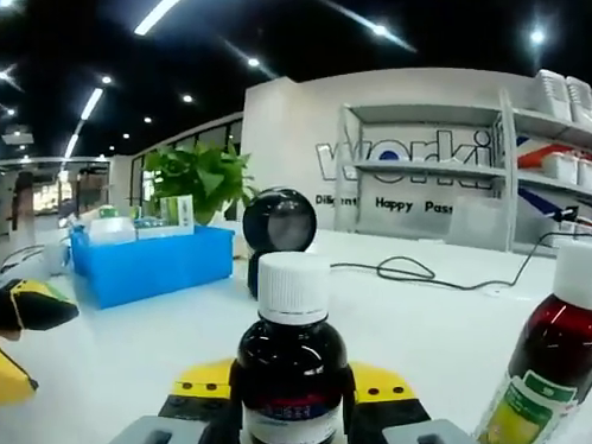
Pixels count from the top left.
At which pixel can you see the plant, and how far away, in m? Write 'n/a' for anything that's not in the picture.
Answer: column 202, row 176, 0.57 m
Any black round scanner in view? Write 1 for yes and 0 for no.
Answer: 1
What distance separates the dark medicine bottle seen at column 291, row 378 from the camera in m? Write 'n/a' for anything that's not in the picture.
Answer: Approximately 0.08 m.
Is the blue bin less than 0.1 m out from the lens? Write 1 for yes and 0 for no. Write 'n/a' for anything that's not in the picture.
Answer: 0
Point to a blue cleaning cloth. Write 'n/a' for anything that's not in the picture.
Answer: n/a
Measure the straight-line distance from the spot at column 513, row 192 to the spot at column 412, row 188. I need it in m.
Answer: Approximately 1.10 m.
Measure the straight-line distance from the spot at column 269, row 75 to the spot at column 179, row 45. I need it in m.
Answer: Approximately 1.32 m.
